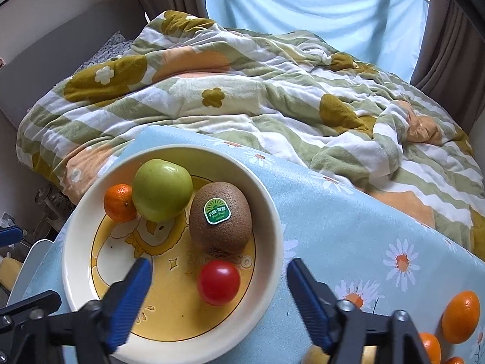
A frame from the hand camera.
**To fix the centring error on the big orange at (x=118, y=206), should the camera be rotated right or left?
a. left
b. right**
a.

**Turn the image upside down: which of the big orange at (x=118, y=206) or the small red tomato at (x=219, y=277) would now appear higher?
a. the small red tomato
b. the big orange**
a.

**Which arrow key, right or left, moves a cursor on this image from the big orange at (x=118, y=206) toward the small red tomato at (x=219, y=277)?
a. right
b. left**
a.

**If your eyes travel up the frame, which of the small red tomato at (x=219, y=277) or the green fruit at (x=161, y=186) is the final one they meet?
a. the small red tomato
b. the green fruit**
b.

